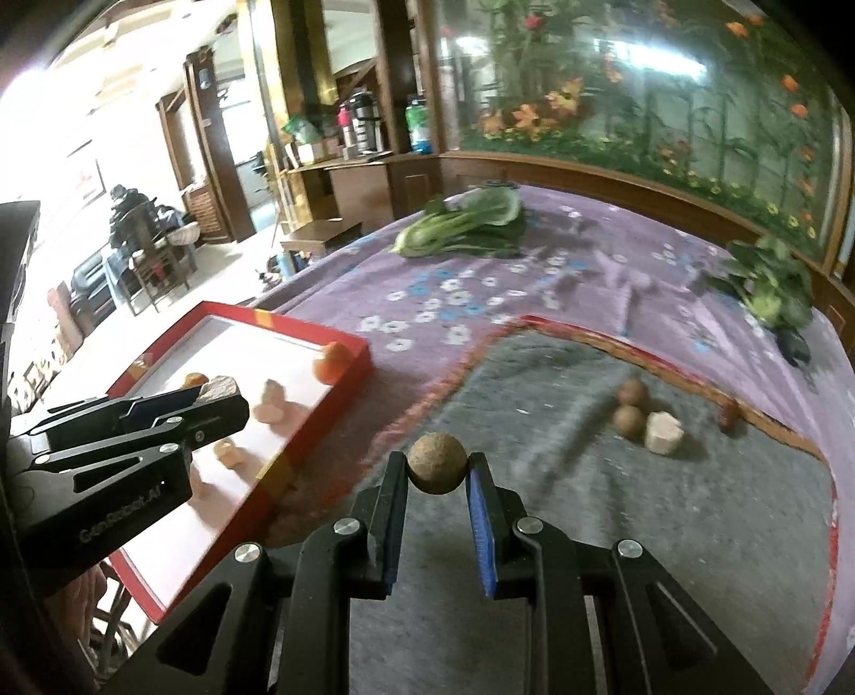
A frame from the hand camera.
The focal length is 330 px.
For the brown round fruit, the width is 2.2cm.
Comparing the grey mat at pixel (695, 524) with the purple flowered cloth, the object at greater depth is the purple flowered cloth.
